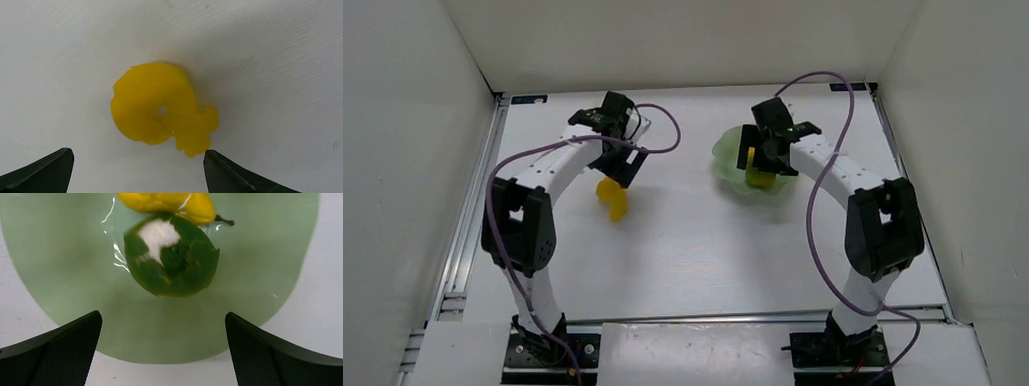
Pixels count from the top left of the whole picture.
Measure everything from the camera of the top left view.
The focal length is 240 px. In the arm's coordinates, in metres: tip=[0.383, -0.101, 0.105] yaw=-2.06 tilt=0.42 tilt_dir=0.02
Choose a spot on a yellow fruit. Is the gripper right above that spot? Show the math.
Yellow fruit: at (159, 107)
Going straight down, the gripper lands at: (151, 122)
Offset right in the picture ≈ 0.006 m
Offset up in the picture ≈ 0.012 m
Picture right, in the arm's axes = (cos(yaw), sin(yaw)) = (cos(-2.06), sin(-2.06)) = (-0.470, -0.883)
Picture up, in the arm's axes = (-sin(yaw), cos(yaw)) = (0.883, -0.470)
Move = offset right × picture right + offset up × picture up = 0.006 × (-0.470, -0.883) + 0.012 × (0.883, -0.470) = (0.008, -0.011) m
New position = tip + move = (0.383, -0.101) + (0.008, -0.011) = (0.391, -0.112) m
Length of the move = √(0.008² + (-0.011)²) = 0.014 m
Lined up (within 0.02 m)? 0.014 < 0.02, so yes
